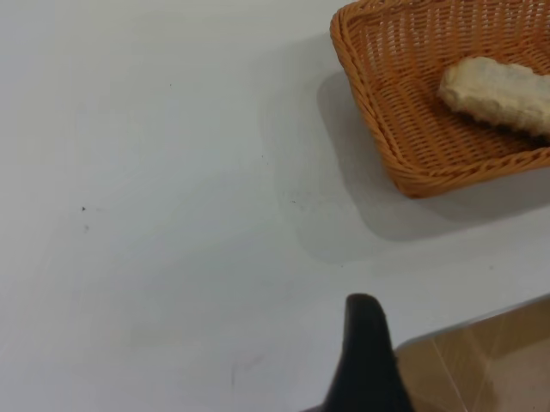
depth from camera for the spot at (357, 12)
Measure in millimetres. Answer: It's about 469mm away.
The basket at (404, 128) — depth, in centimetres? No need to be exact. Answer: The camera is 50cm from the basket at (404, 128).
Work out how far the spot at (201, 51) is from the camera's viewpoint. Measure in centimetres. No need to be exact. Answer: Approximately 57cm.
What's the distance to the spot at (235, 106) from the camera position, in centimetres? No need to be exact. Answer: It's 54cm away.
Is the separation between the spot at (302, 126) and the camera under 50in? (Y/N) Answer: Y.
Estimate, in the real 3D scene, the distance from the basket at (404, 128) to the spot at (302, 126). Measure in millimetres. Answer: Approximately 99mm.
